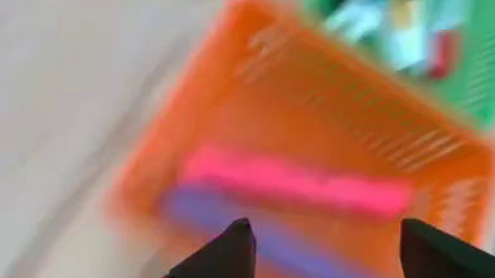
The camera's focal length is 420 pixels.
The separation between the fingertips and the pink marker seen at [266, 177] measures 10 centimeters.
